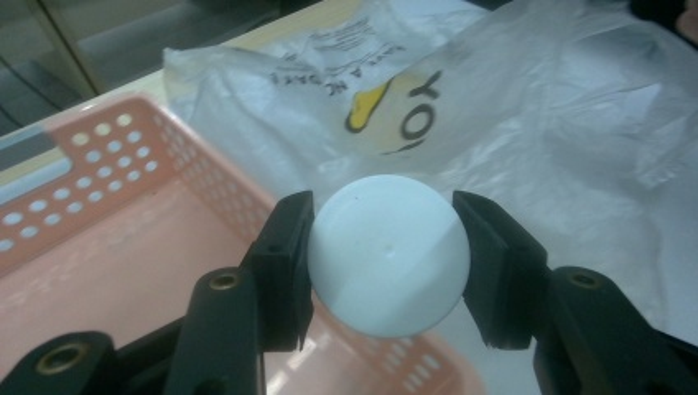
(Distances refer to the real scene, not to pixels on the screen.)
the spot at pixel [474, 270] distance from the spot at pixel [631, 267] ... 0.280 metres.
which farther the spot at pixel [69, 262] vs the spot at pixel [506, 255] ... The spot at pixel [69, 262].
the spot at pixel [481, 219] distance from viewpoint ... 0.081 metres.
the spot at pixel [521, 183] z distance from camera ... 0.322 metres.
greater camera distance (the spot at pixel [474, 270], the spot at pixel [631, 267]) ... The spot at pixel [631, 267].
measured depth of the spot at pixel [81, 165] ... 0.250 metres.
